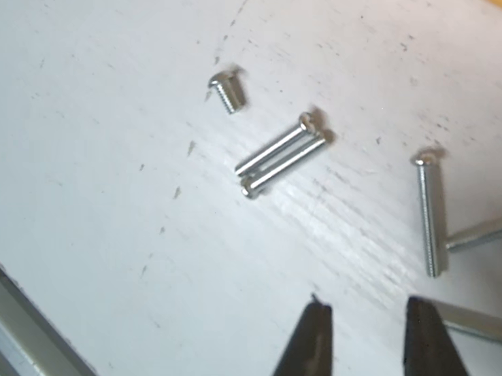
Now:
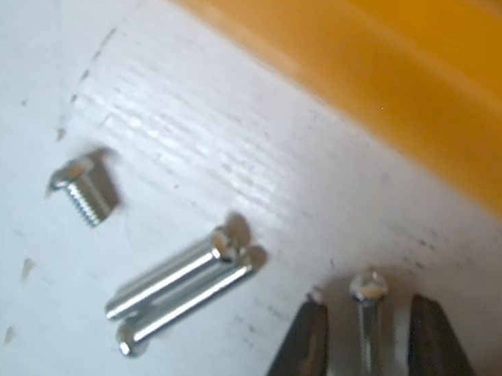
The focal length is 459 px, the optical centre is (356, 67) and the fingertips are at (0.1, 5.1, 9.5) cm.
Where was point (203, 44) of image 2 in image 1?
[301, 0]
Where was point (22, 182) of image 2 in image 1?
[192, 91]
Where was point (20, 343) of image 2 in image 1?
[182, 198]
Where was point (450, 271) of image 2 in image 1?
[459, 146]
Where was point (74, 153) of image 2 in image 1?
[222, 70]
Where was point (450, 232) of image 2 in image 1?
[458, 117]
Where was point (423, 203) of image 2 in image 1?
[439, 98]
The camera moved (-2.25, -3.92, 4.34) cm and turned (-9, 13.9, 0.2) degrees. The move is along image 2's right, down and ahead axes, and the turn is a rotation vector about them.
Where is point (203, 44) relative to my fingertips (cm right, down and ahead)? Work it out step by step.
Match in image 1: (301, 0)
Lens distortion: small
Corrected for the turn = (301, 0) rotated by (9, -13.9, -0.2) degrees = (177, -83)
Parallax in y = -83 − 44 = -127 px
Pixels from centre = -83 − 67 = -150 px
Depth = (focal length × move down − pixels from centre × move ahead) ÷ parallax = (459 × (-3.92) − (-150) × 4.34) ÷ (-127) = (-1799.28 − (-651)) ÷ (-127) = -1148.28 ÷ (-127) = 9.0 cm
Right of the camera = (x − centre x) × depth ÷ focal length = (203 − 356) × 9.0 ÷ 459 = -3.0 cm
Down from the camera = (y − centre y) × depth ÷ focal length = (44 − 67) × 9.0 ÷ 459 = -0.5 cm
Offset = (right, down, depth) − fingertips = (-3.0, -0.5, 9.0) − (0.1, 5.1, 9.5) = (-3.1, -5.6, -0.5) cm
Would closing now pinch that exact spot? no
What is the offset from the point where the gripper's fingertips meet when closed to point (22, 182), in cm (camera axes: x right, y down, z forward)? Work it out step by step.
Match in image 1: (192, 91)
Lens distortion: small
Corrected for the turn = (192, 91) rotated by (9, -13.9, -0.2) degrees = (50, 18)
Parallax in y = 18 − 182 = -164 px
Pixels from centre = 18 − 67 = -49 px
Depth = (focal length × move down − pixels from centre × move ahead) ÷ parallax = (459 × (-3.92) − (-49) × 4.34) ÷ (-164) = (-1799.28 − (-212.66)) ÷ (-164) = -1586.62 ÷ (-164) = 9.7 cm
Right of the camera = (x − centre x) × depth ÷ focal length = (22 − 356) × 9.7 ÷ 459 = -7.1 cm
Down from the camera = (y − centre y) × depth ÷ focal length = (182 − 67) × 9.7 ÷ 459 = 2.4 cm
Offset = (right, down, depth) − fingertips = (-7.1, 2.4, 9.7) − (0.1, 5.1, 9.5) = (-7.2, -2.7, 0.2) cm
Would closing now pinch that exact spot? no
